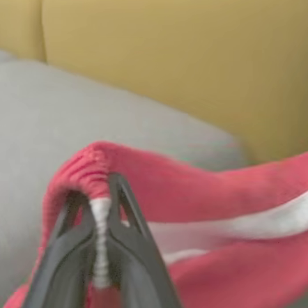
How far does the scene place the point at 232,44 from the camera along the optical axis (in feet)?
2.288

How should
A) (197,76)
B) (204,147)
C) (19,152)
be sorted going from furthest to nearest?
(197,76)
(204,147)
(19,152)

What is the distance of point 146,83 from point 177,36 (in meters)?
0.165

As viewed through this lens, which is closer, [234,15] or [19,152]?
[19,152]

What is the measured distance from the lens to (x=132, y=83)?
3.169ft

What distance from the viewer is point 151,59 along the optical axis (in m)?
0.882

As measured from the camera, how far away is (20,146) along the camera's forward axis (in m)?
0.573

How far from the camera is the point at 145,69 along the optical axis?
2.980 feet

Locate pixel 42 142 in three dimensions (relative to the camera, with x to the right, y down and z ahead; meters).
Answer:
(-0.197, -0.021, 0.581)

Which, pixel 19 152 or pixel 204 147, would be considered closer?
pixel 19 152

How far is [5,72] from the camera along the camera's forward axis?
3.616ft

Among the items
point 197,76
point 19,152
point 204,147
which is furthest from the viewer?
point 197,76

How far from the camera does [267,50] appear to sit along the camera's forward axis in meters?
0.650

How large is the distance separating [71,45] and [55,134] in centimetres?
70.0

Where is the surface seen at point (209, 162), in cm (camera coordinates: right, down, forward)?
(9.3, 1.5, 60.6)

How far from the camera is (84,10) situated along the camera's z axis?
3.546 feet

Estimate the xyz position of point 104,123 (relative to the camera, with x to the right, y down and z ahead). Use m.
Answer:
(-0.097, -0.060, 0.663)

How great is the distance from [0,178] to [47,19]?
102.2cm

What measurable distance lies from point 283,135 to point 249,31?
20.5 centimetres

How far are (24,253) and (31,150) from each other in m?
0.199

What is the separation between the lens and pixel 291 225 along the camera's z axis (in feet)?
0.689

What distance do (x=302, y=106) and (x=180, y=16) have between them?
326 mm
